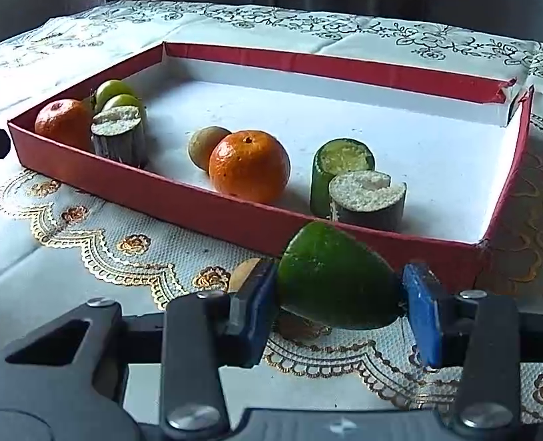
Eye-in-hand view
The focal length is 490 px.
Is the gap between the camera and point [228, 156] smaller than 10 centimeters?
No.
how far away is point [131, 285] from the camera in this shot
About 23 centimeters.
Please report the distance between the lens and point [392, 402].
It's roughly 17 centimeters from the lens.
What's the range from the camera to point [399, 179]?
Around 29 centimeters.
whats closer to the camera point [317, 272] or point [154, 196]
Closer: point [317, 272]
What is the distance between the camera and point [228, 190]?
Close to 26 centimeters.
